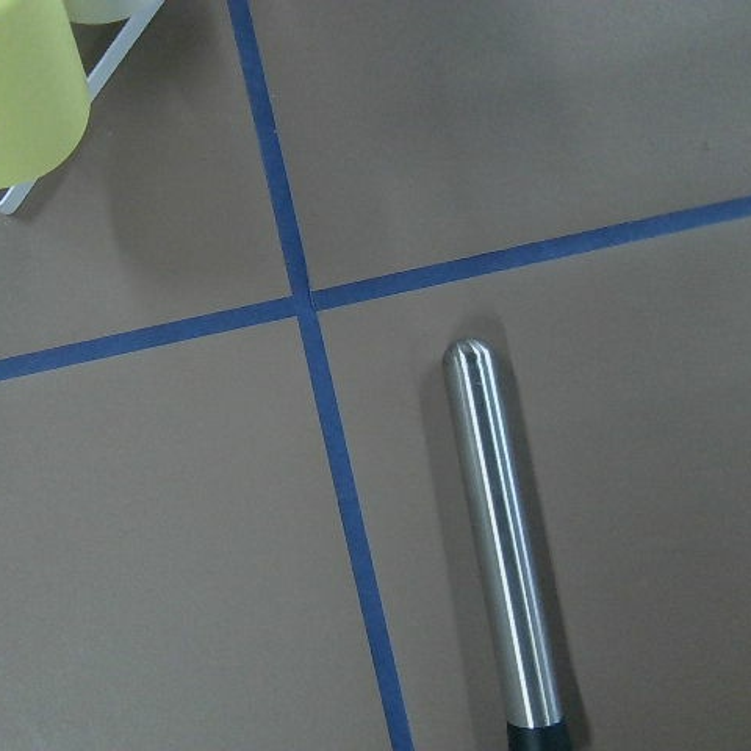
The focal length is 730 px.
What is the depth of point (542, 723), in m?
0.324
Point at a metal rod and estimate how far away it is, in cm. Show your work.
Location: (506, 570)
Opposite edges: (478, 551), (528, 541)
Size in pixels = √((528 - 478)² + (551 - 541)²) = 51 px
Physical size ≈ 2.3 cm
Depth = focal length × physical size / size in pixels = 730 × 2.3 / 51 = 32.9 cm
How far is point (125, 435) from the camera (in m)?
0.346
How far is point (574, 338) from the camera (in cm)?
34.7
